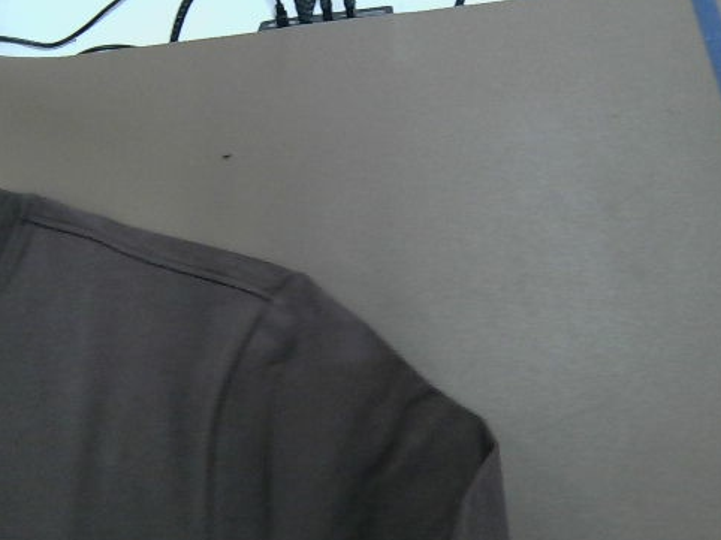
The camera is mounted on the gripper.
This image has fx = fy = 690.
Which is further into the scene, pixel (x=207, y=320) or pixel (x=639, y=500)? Pixel (x=207, y=320)
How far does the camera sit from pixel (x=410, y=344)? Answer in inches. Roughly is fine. 10 inches
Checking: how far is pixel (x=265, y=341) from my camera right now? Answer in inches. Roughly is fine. 10 inches
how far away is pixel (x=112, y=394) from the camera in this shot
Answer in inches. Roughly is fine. 10 inches
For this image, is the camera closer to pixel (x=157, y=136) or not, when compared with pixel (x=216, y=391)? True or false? False
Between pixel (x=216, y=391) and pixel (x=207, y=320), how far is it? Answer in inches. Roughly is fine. 1 inch
